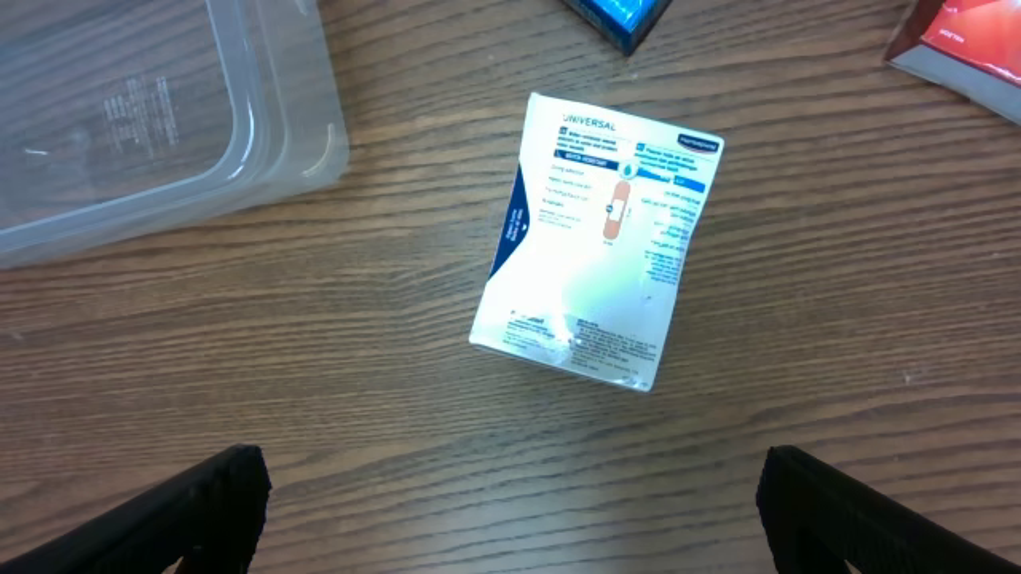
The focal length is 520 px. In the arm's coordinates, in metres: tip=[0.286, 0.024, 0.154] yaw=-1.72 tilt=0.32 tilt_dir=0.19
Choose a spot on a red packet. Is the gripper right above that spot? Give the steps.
Red packet: at (954, 47)
Spot straight below the gripper: (540, 332)
Error right in the image ≈ 0.154 m
Error up in the image ≈ 0.112 m
Image right, in the arm's axes = (cos(yaw), sin(yaw)) = (cos(-1.72), sin(-1.72)) = (-0.149, -0.989)
Image up, in the arm's axes = (-sin(yaw), cos(yaw)) = (0.989, -0.149)
Move = error right × image right + error up × image up = 0.154 × (-0.149, -0.989) + 0.112 × (0.989, -0.149) = (0.088, -0.169) m
New position = tip + move = (0.286, 0.024) + (0.088, -0.169) = (0.374, -0.145) m
Length of the move = √(0.088² + (-0.169)²) = 0.191 m
Lined up (within 0.02 m)? 0.191 ≥ 0.02, so no
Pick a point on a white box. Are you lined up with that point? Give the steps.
White box: at (614, 169)
Spot straight below the gripper: (540, 332)
Error right in the image ≈ 0.028 m
Error up in the image ≈ 0.067 m
Image right, in the arm's axes = (cos(yaw), sin(yaw)) = (cos(-1.72), sin(-1.72)) = (-0.149, -0.989)
Image up, in the arm's axes = (-sin(yaw), cos(yaw)) = (0.989, -0.149)
Move = error right × image right + error up × image up = 0.028 × (-0.149, -0.989) + 0.067 × (0.989, -0.149) = (0.062, -0.038) m
New position = tip + move = (0.286, 0.024) + (0.062, -0.038) = (0.348, -0.014) m
Length of the move = √(0.062² + (-0.038)²) = 0.073 m
Lined up (within 0.02 m)? 0.073 ≥ 0.02, so no
